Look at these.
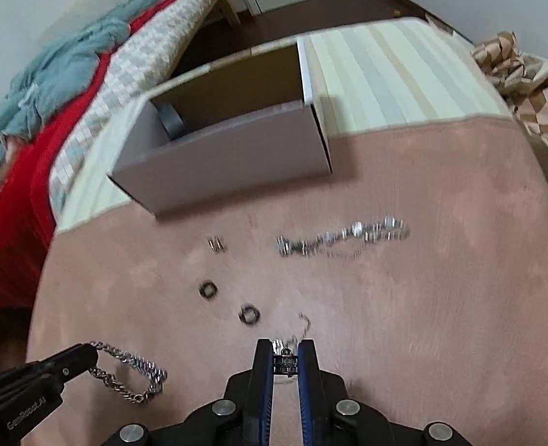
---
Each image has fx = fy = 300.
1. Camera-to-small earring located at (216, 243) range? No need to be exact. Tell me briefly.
Estimated at 242 millimeters.
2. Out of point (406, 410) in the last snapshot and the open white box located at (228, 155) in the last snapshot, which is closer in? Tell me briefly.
Looks like point (406, 410) in the last snapshot.
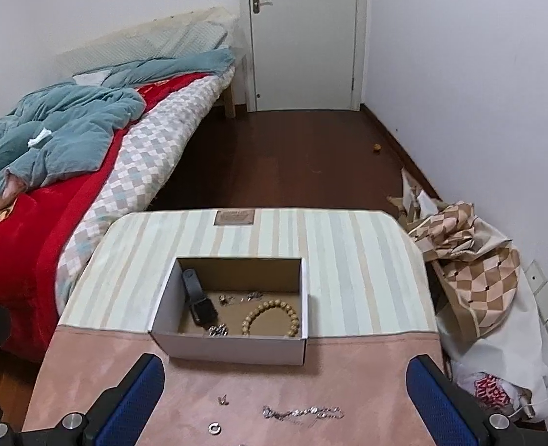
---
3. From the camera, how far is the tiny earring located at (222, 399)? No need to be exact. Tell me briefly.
309 millimeters from the camera.
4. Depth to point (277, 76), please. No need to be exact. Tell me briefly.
Roughly 2258 millimeters.
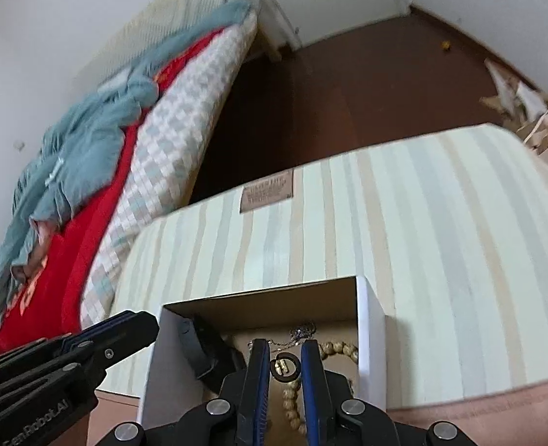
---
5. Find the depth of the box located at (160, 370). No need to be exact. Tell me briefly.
Around 222 millimeters.
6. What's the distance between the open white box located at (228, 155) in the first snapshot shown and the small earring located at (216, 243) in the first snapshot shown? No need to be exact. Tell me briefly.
Looks like 71 millimeters.
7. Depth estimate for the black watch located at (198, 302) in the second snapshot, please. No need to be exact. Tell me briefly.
It's roughly 372 millimeters from the lens.
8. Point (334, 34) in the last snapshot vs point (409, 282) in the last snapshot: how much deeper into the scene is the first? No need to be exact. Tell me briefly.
Around 1685 millimeters deeper.
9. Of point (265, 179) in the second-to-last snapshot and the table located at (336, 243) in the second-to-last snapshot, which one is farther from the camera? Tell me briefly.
Point (265, 179) in the second-to-last snapshot is deeper.
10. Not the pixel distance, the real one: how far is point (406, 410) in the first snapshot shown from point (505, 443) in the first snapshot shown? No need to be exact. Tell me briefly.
About 71 millimeters.
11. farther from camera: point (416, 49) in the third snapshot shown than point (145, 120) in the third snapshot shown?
yes
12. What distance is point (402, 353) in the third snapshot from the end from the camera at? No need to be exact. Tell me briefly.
About 152 millimeters from the camera.
